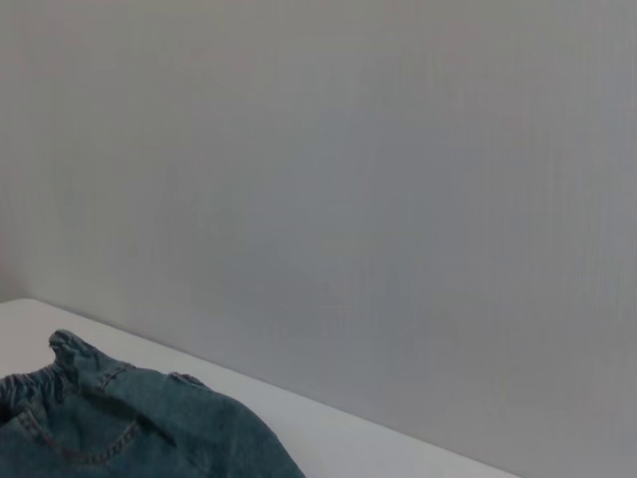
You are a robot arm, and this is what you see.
what is distance of pixel (488, 251) to the camera About 39.7 cm
what is distance of the shorts at (118, 428) to the camera About 45.7 cm
what is distance of pixel (609, 459) to the camera About 38.4 cm
what is distance of pixel (457, 177) to the camera About 39.6 cm
what is distance of pixel (211, 228) to the camera About 55.5 cm
what is distance of pixel (33, 420) to the camera About 45.7 cm
Tell me the distance between the camera and pixel (383, 232). About 44.1 cm
